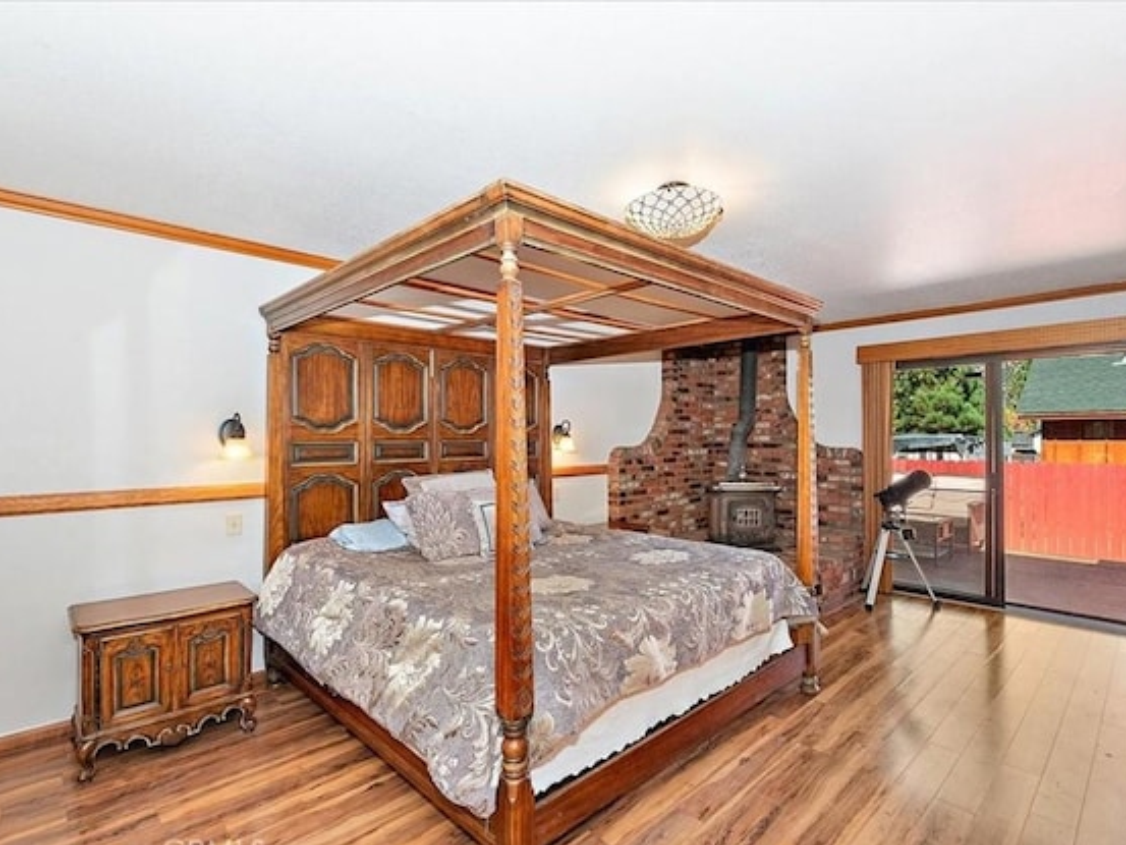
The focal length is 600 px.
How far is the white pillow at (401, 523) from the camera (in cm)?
333.8
